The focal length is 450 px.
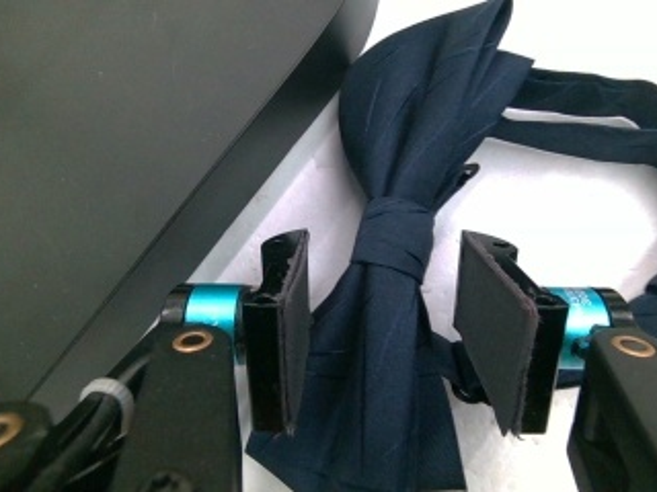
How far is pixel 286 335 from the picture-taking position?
68mm

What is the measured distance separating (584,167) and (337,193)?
0.227 ft

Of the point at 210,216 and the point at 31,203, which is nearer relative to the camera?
the point at 210,216

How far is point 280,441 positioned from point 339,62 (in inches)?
3.62

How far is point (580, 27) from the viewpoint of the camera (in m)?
0.13

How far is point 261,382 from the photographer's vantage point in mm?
69

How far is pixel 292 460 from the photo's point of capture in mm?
87

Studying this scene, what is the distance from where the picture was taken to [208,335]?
2.60 inches

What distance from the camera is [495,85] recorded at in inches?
3.61

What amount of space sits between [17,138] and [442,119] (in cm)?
13.1

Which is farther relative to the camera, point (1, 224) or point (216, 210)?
point (1, 224)

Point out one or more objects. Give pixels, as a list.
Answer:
- navy bow tie [397, 234]

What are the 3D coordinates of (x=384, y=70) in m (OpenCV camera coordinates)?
(0.013, -0.040, 0.100)

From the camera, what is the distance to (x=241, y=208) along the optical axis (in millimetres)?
126

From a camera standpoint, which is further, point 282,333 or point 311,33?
point 311,33

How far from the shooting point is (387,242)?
0.09 metres

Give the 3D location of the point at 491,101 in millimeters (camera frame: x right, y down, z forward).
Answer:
(34, -30, 92)
